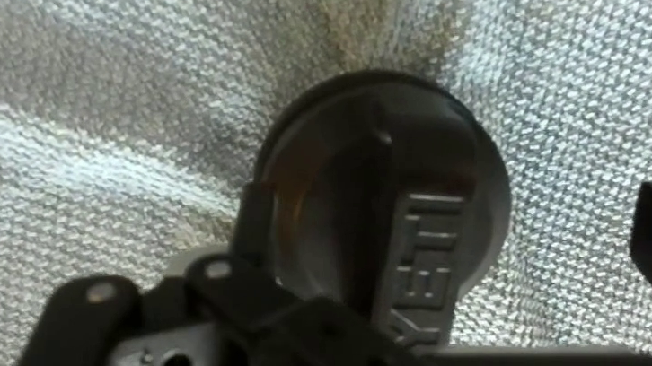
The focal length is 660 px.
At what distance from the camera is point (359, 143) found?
0.581 feet

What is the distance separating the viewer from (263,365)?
95mm

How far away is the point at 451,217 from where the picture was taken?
15.7 cm

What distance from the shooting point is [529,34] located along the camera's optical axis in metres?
0.23

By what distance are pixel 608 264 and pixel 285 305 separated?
0.20m

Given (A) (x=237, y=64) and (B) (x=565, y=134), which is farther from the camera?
(B) (x=565, y=134)

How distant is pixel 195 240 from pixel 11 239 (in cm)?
6.2

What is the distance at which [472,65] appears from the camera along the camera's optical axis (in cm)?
23.1

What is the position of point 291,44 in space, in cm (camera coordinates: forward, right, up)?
(22.2, -1.2, 4.7)

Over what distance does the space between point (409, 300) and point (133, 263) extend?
0.12m

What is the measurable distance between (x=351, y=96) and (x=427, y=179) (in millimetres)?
45

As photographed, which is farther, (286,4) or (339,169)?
(286,4)

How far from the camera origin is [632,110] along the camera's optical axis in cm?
24.6

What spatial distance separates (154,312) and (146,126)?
4.70 inches

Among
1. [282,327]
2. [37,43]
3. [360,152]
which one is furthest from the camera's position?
[37,43]

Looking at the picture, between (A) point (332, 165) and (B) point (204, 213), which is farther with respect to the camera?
(B) point (204, 213)

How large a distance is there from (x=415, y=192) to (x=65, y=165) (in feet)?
0.43

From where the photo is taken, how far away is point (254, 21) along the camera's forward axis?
0.22m

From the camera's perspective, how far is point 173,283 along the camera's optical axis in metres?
0.12

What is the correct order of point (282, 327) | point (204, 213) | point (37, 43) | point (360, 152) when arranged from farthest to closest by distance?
point (204, 213) > point (37, 43) > point (360, 152) > point (282, 327)

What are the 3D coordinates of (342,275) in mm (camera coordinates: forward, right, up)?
(180, 4, -25)

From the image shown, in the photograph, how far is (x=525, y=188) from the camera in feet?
0.82

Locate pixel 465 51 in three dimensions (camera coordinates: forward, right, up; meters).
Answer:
(0.229, 0.049, 0.046)
